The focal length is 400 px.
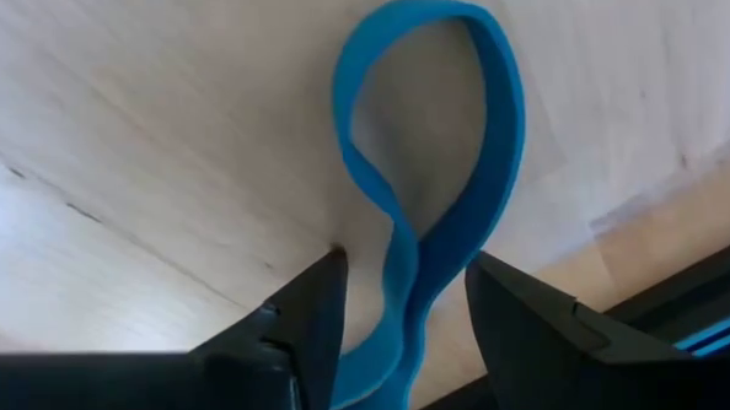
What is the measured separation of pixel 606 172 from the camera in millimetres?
112

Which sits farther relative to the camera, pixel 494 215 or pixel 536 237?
pixel 536 237

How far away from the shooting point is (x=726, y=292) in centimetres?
13.7

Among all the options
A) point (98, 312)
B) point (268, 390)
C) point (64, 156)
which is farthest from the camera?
point (98, 312)

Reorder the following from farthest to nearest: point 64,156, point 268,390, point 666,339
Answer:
point 666,339 > point 64,156 > point 268,390

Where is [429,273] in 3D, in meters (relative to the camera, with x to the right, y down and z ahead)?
(0.018, 0.019, 0.113)

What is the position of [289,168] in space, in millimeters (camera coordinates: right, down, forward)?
(-18, -8, 94)

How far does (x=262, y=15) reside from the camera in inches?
2.95

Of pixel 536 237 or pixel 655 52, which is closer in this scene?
pixel 655 52

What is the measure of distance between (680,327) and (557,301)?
0.336 feet

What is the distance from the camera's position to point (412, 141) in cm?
9.6

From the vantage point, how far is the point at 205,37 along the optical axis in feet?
0.247

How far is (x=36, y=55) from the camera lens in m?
0.071

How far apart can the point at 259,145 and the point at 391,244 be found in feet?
0.149

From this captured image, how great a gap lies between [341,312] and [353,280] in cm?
1.7

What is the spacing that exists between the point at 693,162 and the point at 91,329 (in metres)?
0.178

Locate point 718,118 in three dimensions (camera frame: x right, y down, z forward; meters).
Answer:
(0.096, -0.024, 0.109)

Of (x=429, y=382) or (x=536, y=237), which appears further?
(x=429, y=382)

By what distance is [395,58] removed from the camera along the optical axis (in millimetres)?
84

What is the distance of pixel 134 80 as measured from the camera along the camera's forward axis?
0.077m

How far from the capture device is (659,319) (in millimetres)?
142

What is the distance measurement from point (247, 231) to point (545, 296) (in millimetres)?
70

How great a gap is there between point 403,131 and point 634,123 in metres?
0.063
